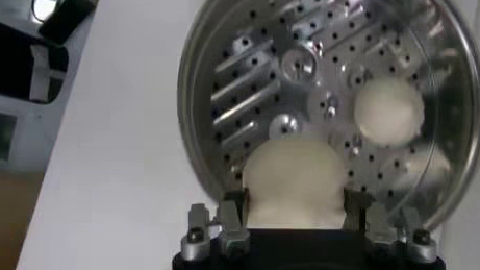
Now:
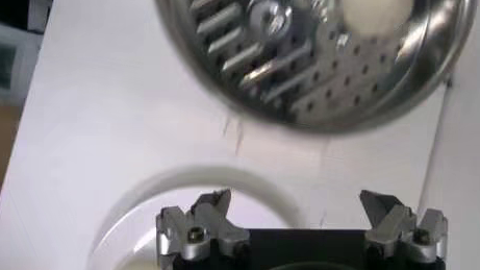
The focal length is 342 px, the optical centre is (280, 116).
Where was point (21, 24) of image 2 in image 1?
[23, 95]
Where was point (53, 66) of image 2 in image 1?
[66, 165]
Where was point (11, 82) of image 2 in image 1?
[10, 152]
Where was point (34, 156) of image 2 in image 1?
[44, 260]
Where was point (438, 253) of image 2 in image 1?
on the gripper
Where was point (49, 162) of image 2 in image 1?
[59, 264]
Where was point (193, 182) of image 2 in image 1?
out of view
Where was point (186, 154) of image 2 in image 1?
hidden
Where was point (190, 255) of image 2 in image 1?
on the gripper
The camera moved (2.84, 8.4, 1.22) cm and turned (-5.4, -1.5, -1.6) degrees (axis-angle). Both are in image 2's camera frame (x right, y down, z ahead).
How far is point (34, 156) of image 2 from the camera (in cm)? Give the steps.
Match in image 1: (44, 260)
Lens distortion: small
With the camera's turn undone = (44, 260) rotated by (5.4, 1.5, 1.6) degrees = (61, 215)
Shift in y = 215 − 156 = 59 px
Pixels from centre = 215 − 116 = 99 px
Depth = (focal length × move down − pixels from centre × move ahead) ÷ shift = (342 × 8.4 − 99 × 1.22) ÷ 59 = (2872.8 − 120.78) ÷ 59 = 2752.02 ÷ 59 = 46.6 cm
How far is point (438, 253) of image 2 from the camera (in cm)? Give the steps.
Match in image 1: it moves with the camera, so can't triangulate
Estimated depth ≈ 15.2 cm
